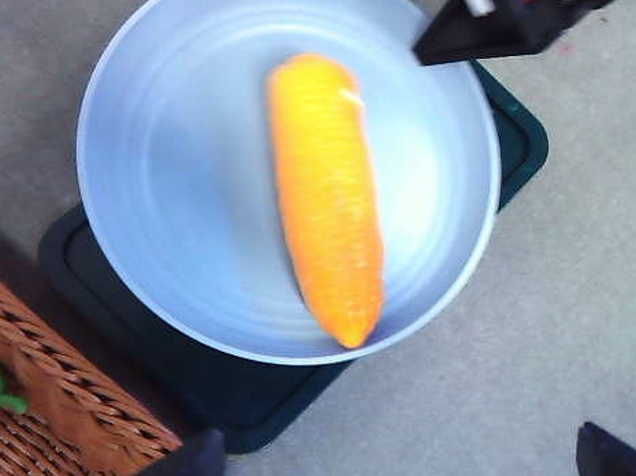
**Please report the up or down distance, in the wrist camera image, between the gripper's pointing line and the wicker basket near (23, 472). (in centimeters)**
It's 11.4 cm down.

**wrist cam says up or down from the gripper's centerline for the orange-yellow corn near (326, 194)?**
Move up in the image.

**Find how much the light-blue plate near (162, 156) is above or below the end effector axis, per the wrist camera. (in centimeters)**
2.4 cm up.

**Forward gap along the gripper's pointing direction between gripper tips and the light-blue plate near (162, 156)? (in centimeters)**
Around 22.4 cm forward.

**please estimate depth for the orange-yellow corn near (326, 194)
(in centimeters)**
It's about 29.4 cm away.

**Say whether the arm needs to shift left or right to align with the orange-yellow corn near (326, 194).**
My answer: left.

